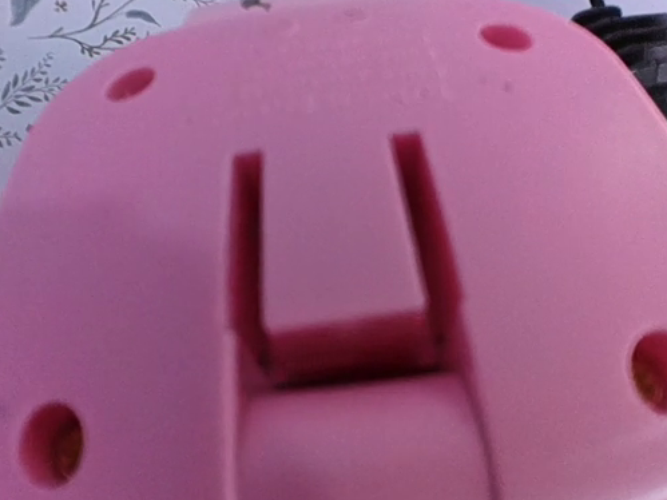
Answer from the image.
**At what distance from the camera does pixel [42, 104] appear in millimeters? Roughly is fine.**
214 mm

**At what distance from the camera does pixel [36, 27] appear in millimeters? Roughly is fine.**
215 mm

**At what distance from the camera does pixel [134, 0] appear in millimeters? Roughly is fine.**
274 mm

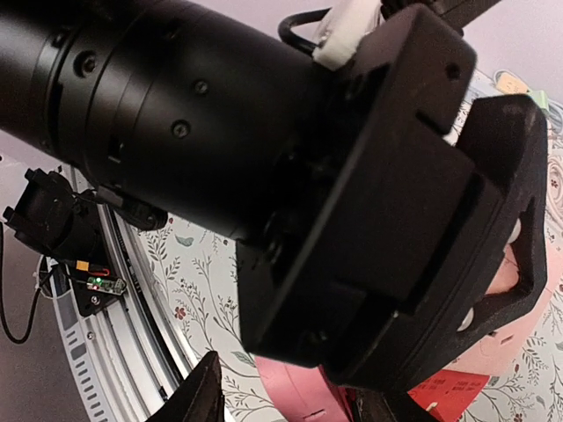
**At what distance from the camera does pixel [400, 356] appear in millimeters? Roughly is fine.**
47 mm

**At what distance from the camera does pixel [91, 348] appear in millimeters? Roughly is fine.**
292 mm

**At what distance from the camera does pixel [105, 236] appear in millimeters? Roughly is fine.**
372 mm

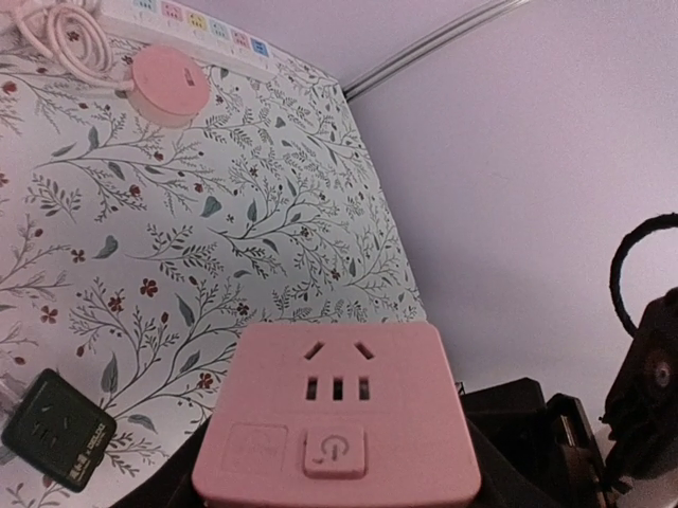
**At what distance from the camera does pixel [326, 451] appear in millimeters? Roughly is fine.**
65 mm

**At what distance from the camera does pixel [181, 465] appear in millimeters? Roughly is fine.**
63 mm

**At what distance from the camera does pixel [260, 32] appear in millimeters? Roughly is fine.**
561 mm

